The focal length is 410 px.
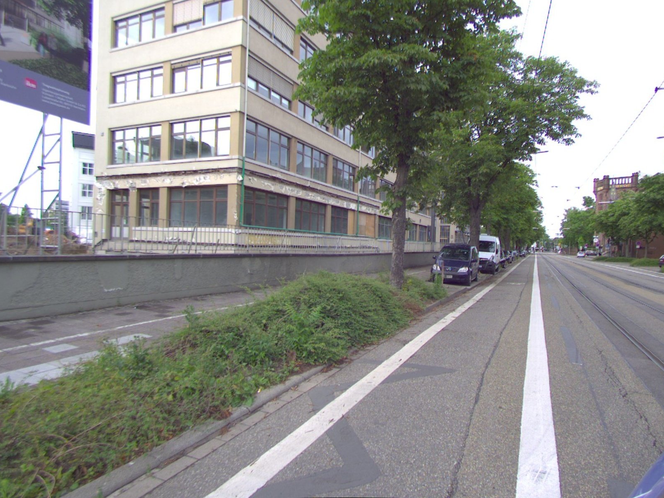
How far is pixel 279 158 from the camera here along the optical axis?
1345 inches

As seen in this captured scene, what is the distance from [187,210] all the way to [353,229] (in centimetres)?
1651

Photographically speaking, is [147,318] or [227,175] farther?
[227,175]

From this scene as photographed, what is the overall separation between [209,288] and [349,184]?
31734mm

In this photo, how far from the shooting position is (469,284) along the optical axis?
56.6ft

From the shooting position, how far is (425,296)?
11.0 m

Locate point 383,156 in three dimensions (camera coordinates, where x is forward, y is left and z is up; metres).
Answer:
(11.03, -1.39, 2.40)

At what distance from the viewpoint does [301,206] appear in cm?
3662

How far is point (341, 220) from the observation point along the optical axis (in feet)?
125

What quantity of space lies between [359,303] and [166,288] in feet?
14.8

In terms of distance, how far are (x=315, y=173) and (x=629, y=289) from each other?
25460 mm

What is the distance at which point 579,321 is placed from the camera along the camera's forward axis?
8393 millimetres

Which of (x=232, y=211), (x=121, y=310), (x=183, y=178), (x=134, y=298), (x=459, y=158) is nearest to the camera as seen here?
(x=121, y=310)

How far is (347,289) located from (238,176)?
19.5 metres

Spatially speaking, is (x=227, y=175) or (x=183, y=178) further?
(x=183, y=178)

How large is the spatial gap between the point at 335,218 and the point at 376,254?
21.5 m

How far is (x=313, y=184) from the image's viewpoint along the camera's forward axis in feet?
107

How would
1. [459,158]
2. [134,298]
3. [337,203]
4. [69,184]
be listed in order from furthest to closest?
1. [69,184]
2. [337,203]
3. [459,158]
4. [134,298]

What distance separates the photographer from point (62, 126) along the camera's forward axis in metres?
7.81

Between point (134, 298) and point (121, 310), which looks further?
point (134, 298)

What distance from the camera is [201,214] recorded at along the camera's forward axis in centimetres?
3063

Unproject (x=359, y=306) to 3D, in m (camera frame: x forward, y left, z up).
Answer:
(6.78, -0.46, -0.91)

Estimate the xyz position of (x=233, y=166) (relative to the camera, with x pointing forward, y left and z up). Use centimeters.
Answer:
(2474, 586, 472)
